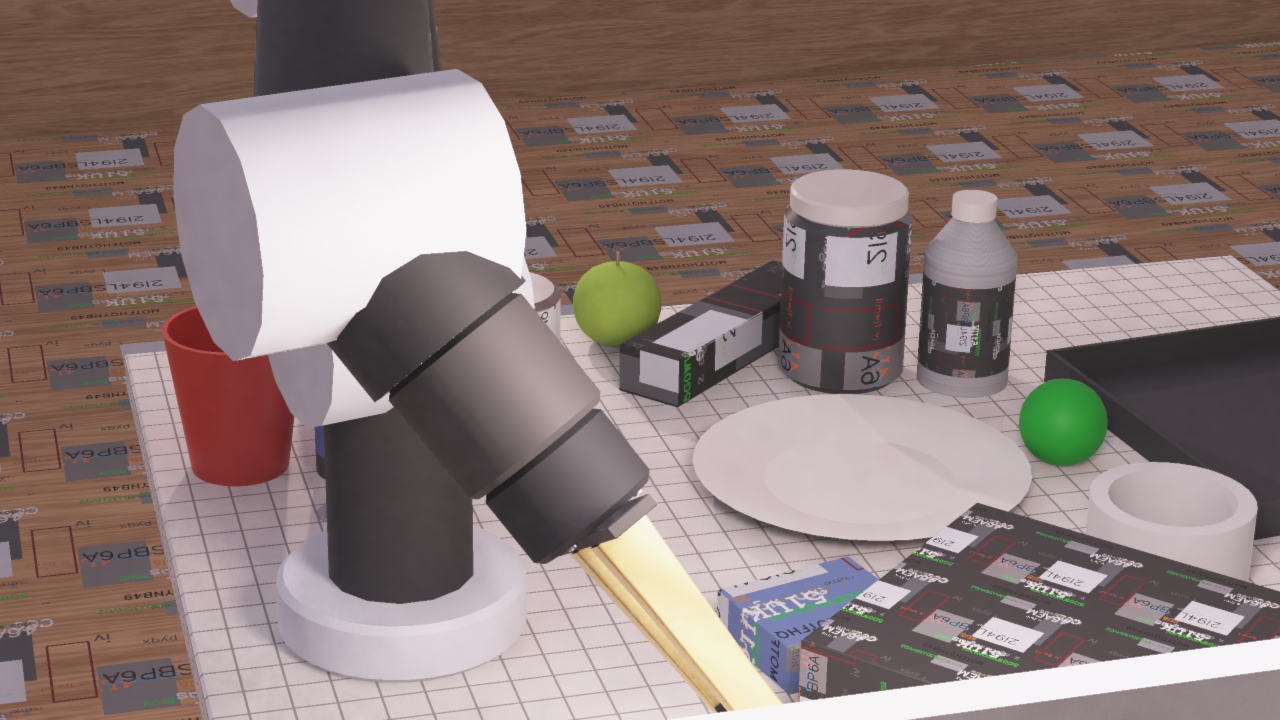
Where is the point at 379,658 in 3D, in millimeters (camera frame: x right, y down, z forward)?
(-141, 162, 1378)

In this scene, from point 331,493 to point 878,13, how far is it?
404.5cm

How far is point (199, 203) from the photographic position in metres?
1.065

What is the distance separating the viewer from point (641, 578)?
1.056m

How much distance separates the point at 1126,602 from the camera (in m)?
1.311

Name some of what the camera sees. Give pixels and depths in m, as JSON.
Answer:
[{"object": "bottle", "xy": [967, 302], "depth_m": 1.723}]

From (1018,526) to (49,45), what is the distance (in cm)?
373.6

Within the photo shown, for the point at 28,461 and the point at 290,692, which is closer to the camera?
the point at 290,692

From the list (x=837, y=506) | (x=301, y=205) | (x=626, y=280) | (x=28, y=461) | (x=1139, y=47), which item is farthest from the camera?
(x=1139, y=47)

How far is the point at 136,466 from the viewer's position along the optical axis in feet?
11.671

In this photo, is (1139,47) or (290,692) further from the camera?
(1139,47)

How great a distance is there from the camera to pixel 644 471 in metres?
1.073

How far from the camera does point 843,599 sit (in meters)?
1.423

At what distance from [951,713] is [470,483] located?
26.1 cm

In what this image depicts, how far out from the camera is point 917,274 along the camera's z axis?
428.6cm

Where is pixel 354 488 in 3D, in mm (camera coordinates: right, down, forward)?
(-154, 69, 1377)

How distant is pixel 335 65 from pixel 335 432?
1.049 feet

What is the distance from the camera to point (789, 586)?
1436 mm
